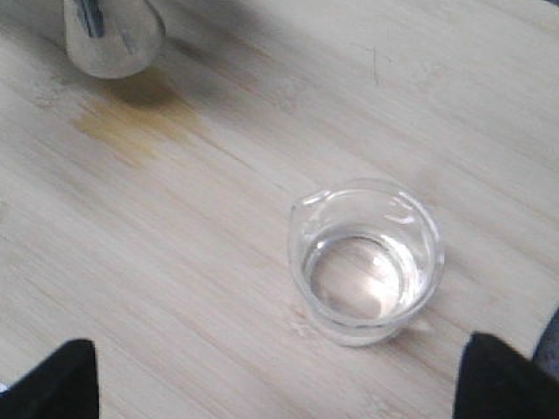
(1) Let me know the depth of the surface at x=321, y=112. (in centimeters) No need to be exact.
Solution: 28
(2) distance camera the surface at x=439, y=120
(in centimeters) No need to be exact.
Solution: 28
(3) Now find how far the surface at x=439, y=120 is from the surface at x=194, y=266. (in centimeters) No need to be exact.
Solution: 12
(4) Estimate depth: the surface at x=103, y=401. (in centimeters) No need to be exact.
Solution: 24
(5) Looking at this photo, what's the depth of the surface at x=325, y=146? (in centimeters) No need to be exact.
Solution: 28
